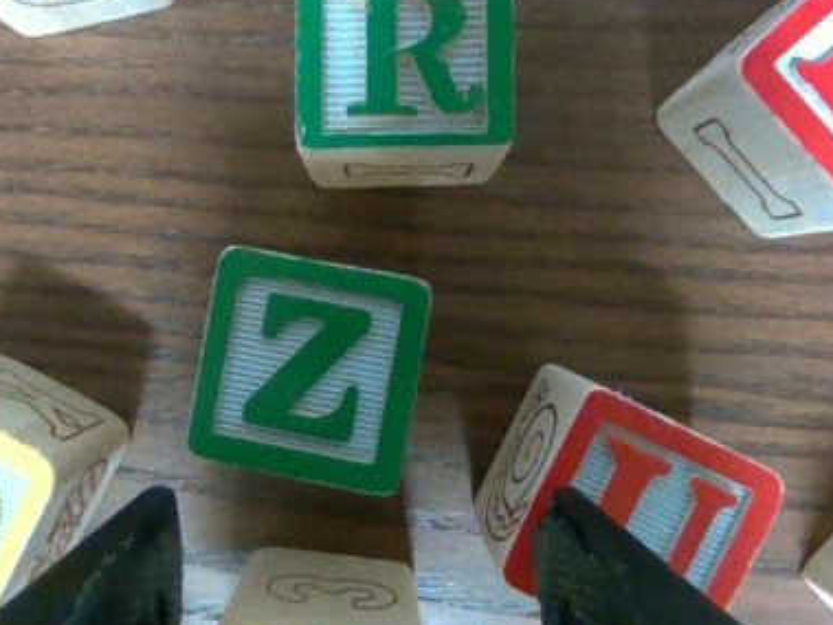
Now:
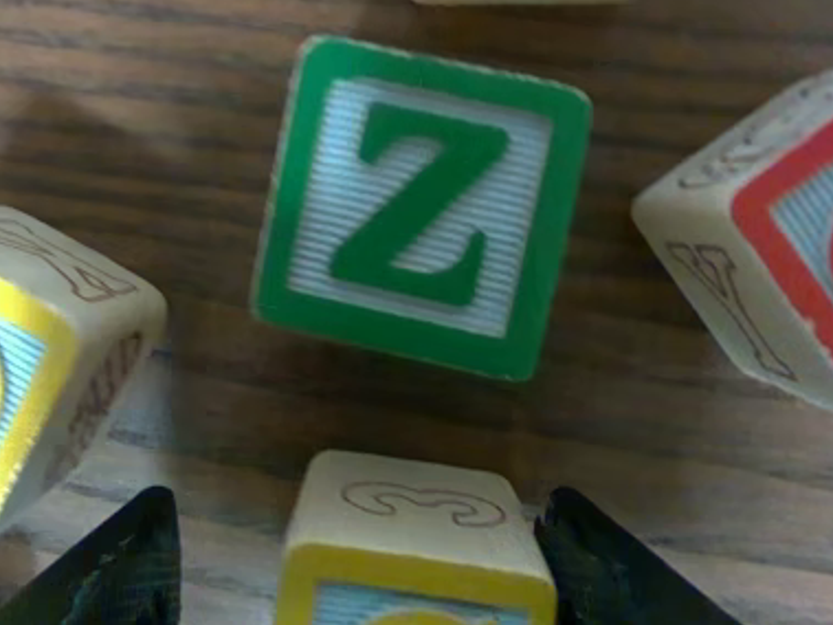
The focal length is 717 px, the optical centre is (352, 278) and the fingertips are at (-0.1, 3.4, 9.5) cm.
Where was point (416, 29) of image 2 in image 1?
[323, 206]
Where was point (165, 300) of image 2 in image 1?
[127, 426]
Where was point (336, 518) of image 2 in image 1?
[260, 606]
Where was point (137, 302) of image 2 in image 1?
[103, 433]
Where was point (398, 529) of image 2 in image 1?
[307, 614]
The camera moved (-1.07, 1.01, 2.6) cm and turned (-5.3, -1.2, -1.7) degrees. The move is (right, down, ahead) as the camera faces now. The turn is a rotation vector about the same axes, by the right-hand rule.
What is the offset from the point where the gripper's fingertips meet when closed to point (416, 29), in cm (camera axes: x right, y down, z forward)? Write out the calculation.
Same point in image 1: (323, 206)
Lens distortion: small
With the camera's turn undone = (323, 206) rotated by (5.3, 1.2, 1.7) degrees = (341, 138)
Parallax in y = 138 − 29 = 109 px
Pixels from centre = 138 − 278 = -140 px
Depth = (focal length × move down − pixels from centre × move ahead) / parallax = (717 × 1.01 − (-140) × 2.6) / 109 = (724.17 − (-364)) / 109 = 1088.17 / 109 = 10.0 cm
Right of the camera = (x − centre x) × depth / focal length = (416 − 352) × 10.0 / 717 = 0.9 cm
Down from the camera = (y − centre y) × depth / focal length = (29 − 278) × 10.0 / 717 = -3.5 cm
From the fingertips = (right, down, depth) − fingertips = (0.9, -3.5, 10.0) − (-0.1, 3.4, 9.5) = (1.0, -6.9, 0.5) cm
Is that point where the fingertips would close? no
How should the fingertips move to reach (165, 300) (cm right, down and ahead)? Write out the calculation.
Same point in image 1: (127, 426)
Lens distortion: small
With the camera's turn undone = (127, 426) rotated by (5.3, 1.2, 1.7) degrees = (143, 351)
Parallax in y = 351 − 300 = 51 px
Pixels from centre = 351 − 278 = 73 px
Depth = (focal length × move down − pixels from centre × move ahead) / parallax = (717 × 1.01 − 73 × 2.6) / 51 = (724.17 − 189.8) / 51 = 534.37 / 51 = 10.5 cm
Right of the camera = (x − centre x) × depth / focal length = (165 − 352) × 10.5 / 717 = -2.7 cm
Down from the camera = (y − centre y) × depth / focal length = (300 − 278) × 10.5 / 717 = 0.3 cm
From the fingertips = (right, down, depth) − fingertips = (-2.7, 0.3, 10.5) − (-0.1, 3.4, 9.5) = (-2.6, -3.1, 1.0) cm
Is that point where the fingertips would close? no
